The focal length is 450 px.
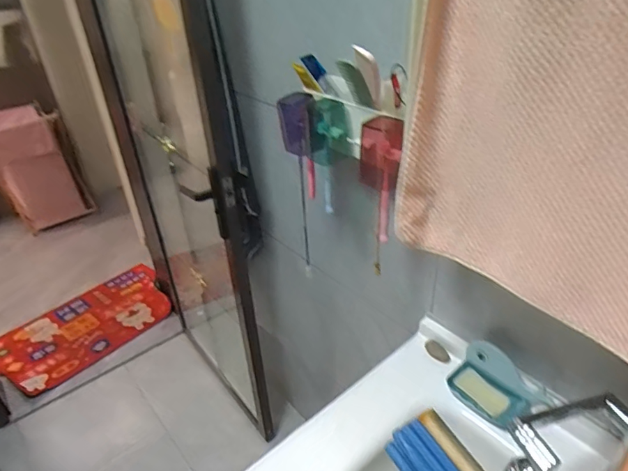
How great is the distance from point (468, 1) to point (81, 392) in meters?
1.829

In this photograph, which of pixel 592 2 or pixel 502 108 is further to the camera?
pixel 502 108

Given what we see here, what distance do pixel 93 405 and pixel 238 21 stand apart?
1.431 m

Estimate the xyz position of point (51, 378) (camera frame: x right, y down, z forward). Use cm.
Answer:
(-99.0, 54.4, 177.8)

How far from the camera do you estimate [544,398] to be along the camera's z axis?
0.695 m

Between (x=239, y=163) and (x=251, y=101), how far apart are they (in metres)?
0.166

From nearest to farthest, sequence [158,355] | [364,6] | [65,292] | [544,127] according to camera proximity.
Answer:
1. [544,127]
2. [364,6]
3. [158,355]
4. [65,292]

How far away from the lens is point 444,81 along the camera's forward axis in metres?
0.505

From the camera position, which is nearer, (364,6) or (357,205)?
(364,6)

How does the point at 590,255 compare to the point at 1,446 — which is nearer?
the point at 590,255

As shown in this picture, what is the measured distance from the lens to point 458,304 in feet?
2.735

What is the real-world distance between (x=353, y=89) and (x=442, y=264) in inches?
14.22

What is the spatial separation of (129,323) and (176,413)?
542mm

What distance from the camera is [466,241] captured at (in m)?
0.566

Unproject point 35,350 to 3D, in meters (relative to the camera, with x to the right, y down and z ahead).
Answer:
(-1.099, 0.454, 1.860)

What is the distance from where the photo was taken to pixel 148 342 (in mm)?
1911

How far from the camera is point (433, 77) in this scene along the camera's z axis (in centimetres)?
50.3

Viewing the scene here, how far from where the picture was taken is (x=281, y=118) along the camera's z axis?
31.87 inches

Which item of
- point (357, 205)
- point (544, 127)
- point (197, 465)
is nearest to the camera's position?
point (544, 127)

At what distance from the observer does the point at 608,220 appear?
0.409 meters

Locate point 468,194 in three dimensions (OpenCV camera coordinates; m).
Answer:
(0.189, -0.050, 0.537)

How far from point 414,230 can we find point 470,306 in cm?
29.4

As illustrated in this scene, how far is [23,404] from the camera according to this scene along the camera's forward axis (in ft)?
5.599
